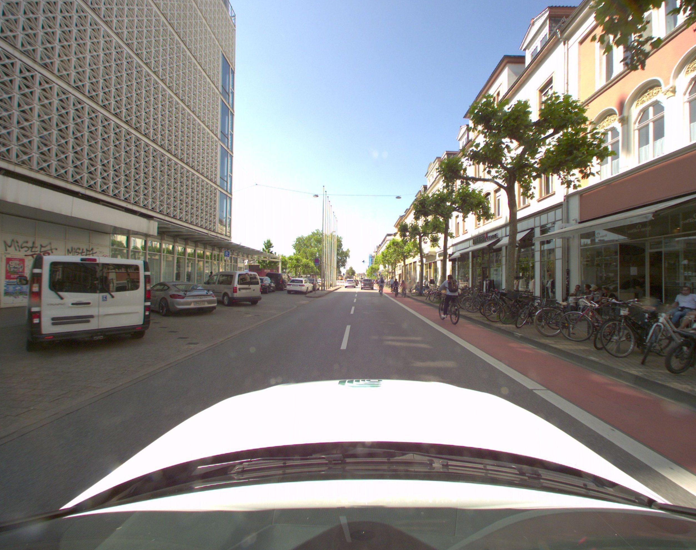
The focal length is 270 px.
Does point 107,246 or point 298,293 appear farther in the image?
point 298,293

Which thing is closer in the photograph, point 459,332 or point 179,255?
point 459,332

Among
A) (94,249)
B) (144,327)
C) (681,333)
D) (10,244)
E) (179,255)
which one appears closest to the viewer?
(681,333)

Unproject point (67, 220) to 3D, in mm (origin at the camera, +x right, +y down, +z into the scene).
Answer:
(-13013, -2467, 13070)

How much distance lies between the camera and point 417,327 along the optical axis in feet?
28.1

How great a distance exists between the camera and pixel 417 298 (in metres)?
20.9

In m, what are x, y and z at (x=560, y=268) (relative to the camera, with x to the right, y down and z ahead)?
(10.70, -0.30, 13.25)

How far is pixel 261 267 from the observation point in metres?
40.9

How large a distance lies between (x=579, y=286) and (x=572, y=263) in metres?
1.25

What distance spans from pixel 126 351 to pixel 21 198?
7.79 metres

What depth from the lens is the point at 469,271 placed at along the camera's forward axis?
79.1 feet

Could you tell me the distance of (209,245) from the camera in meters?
25.0

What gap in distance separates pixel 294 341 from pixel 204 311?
653 centimetres

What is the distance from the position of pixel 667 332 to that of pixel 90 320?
10.8 m

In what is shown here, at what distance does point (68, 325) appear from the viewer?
5501mm

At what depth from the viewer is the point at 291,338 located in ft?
23.5

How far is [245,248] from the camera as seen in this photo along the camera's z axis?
2807 centimetres

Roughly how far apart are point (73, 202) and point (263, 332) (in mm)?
9494

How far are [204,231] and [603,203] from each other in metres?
25.3

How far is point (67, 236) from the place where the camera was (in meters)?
13.1

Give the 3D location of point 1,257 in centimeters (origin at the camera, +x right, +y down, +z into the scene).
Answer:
(-1328, -67, 1085)

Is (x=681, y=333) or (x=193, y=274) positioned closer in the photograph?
(x=681, y=333)

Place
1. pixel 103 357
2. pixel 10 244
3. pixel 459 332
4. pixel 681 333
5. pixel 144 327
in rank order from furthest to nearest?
pixel 10 244, pixel 459 332, pixel 144 327, pixel 103 357, pixel 681 333
